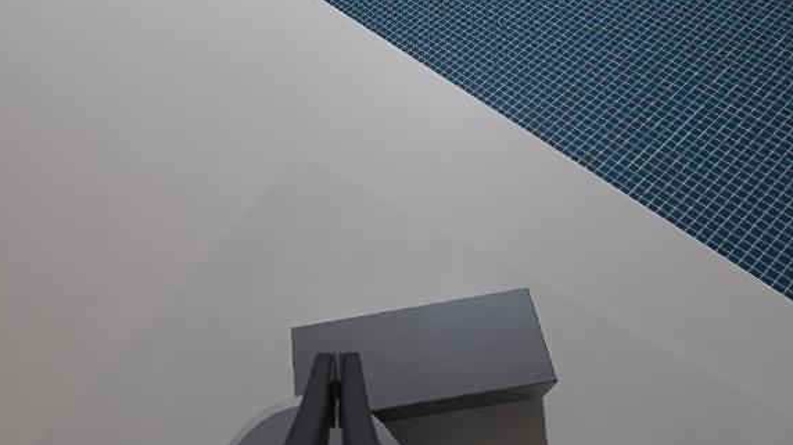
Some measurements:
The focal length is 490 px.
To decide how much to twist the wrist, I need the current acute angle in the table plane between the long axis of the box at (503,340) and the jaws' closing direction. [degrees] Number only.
6
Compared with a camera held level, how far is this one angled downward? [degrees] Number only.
60
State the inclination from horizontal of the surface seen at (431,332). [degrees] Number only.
0
